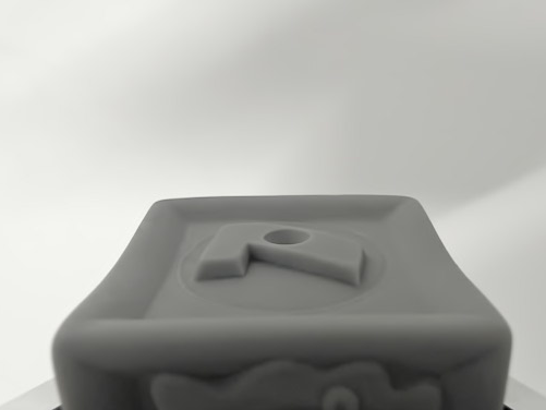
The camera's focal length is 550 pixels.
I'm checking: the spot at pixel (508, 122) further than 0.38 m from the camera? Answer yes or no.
no

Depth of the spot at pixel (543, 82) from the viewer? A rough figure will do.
I'd estimate 18 cm.

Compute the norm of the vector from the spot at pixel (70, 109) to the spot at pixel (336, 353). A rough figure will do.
Just about 16 cm.

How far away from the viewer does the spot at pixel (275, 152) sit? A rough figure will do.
Depth: 20 cm.

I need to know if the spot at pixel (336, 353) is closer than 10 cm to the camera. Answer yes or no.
yes

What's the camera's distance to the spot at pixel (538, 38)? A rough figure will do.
18 cm from the camera.

